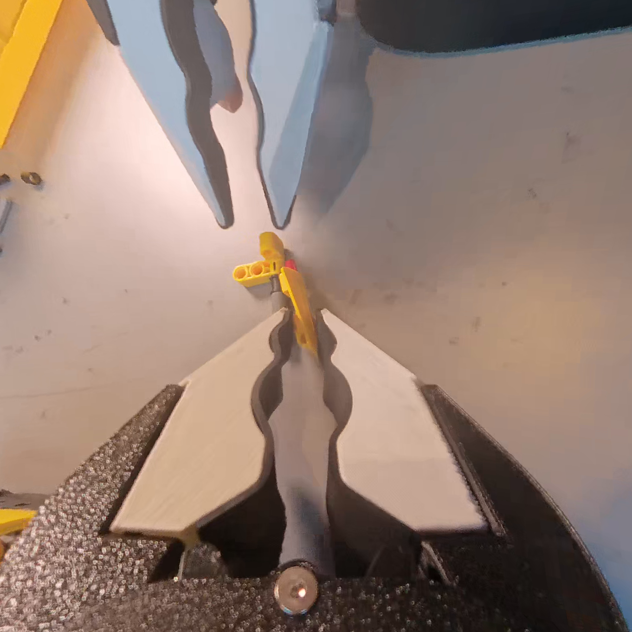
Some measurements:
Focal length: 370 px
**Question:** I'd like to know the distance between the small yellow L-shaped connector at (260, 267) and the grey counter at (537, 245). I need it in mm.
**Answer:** 109

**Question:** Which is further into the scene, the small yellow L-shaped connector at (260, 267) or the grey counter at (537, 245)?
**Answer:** small yellow L-shaped connector

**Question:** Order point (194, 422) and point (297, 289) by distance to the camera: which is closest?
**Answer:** point (194, 422)

